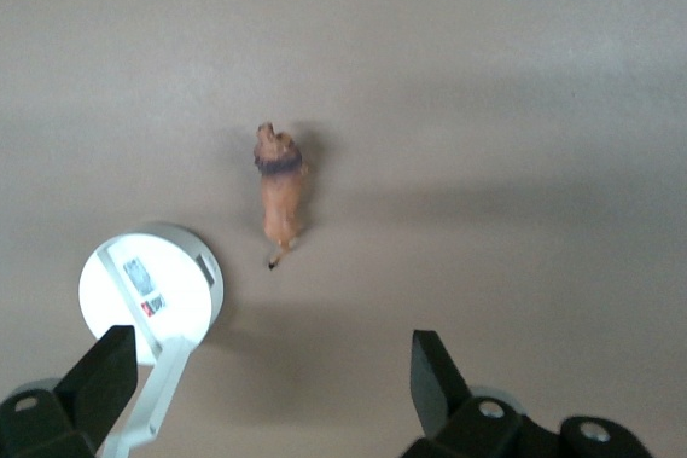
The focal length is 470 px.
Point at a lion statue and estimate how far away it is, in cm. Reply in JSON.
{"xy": [280, 187], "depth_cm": 33.2}
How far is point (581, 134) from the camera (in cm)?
36.2
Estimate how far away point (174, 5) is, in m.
0.38
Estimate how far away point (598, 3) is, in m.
0.34
